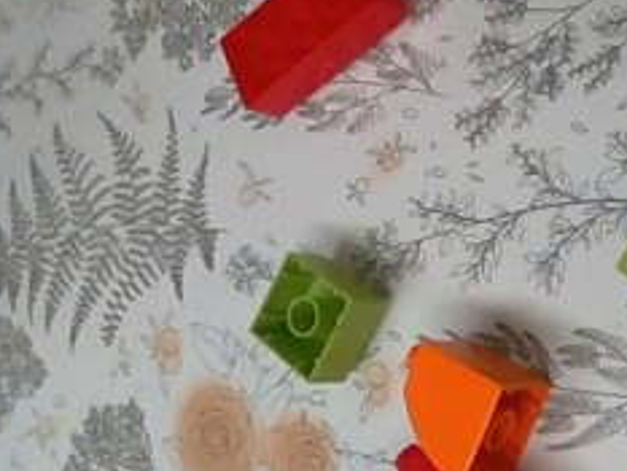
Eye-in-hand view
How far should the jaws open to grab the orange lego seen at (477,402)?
4.1 centimeters.
